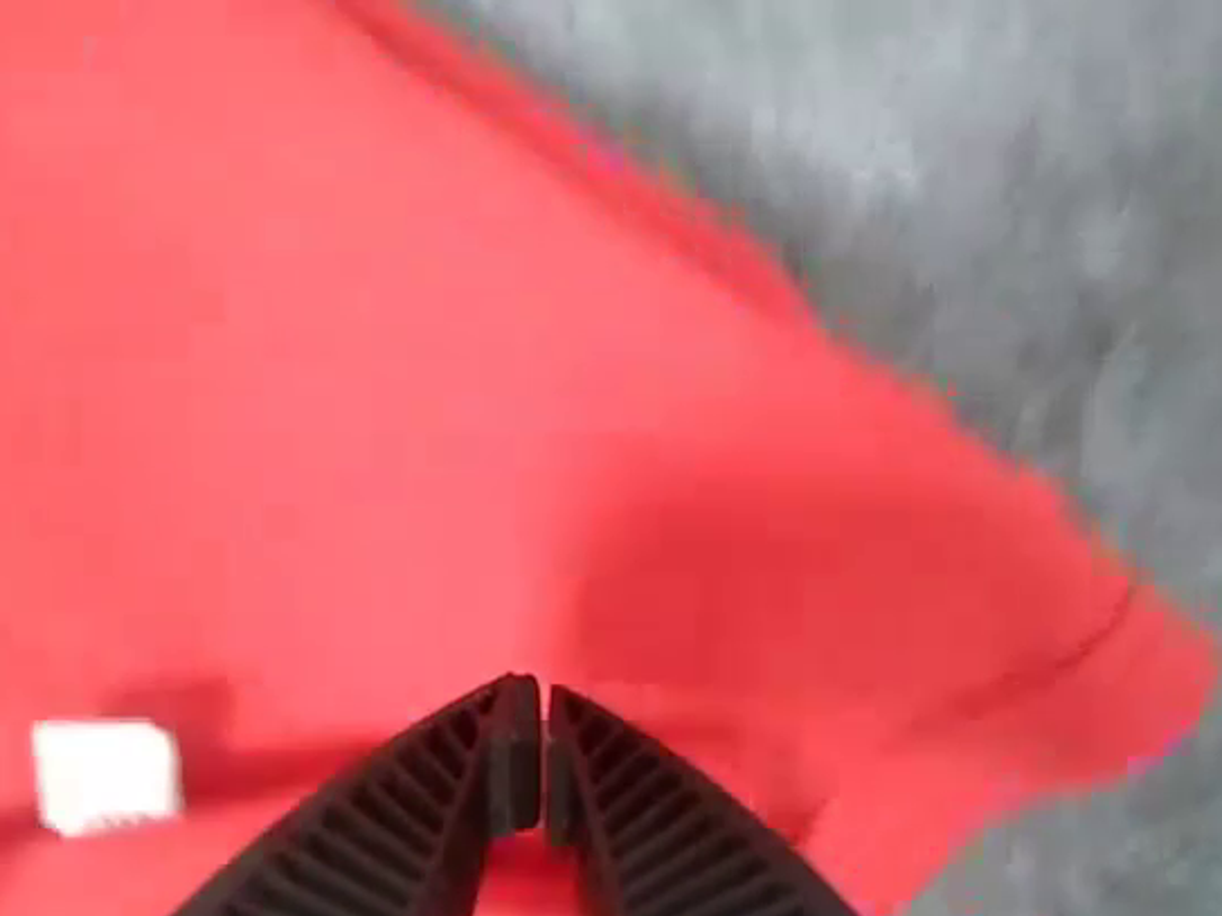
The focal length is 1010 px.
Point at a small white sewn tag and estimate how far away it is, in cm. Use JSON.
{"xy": [104, 773], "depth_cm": 16.6}
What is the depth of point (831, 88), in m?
0.140
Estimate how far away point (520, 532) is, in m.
0.159
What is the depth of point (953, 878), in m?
0.181
